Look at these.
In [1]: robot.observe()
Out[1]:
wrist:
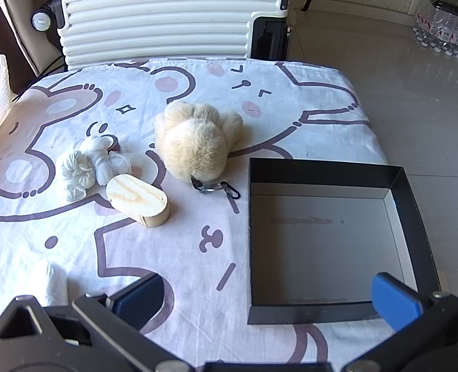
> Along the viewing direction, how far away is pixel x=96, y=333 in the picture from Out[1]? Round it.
0.07 m.
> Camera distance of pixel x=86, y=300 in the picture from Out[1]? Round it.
0.08 m.
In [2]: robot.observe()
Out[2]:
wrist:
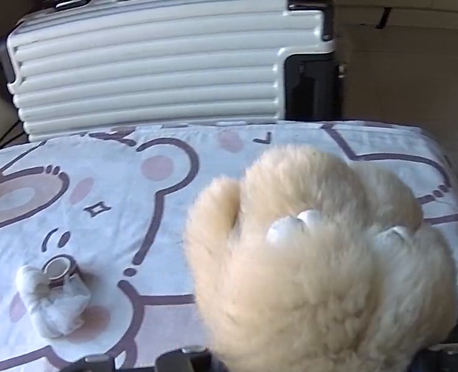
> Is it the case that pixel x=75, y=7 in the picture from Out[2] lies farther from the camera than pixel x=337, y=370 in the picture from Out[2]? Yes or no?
Yes
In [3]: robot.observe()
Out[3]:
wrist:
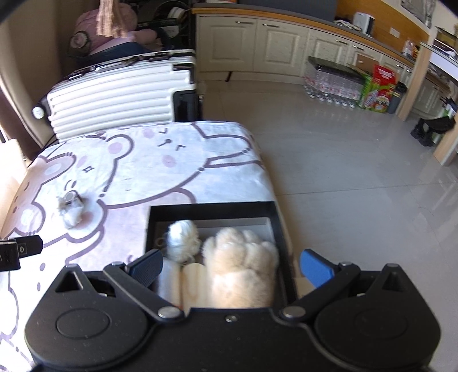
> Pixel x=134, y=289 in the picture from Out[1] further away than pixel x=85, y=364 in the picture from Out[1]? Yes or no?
Yes
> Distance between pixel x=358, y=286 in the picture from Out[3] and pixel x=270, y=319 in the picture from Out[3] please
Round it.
Around 0.06 m, point to point.
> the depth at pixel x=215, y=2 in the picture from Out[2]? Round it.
Approximately 0.43 m.
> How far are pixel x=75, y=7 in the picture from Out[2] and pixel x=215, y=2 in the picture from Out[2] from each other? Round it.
Approximately 0.22 m.
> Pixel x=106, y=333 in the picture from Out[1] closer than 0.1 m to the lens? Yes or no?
Yes
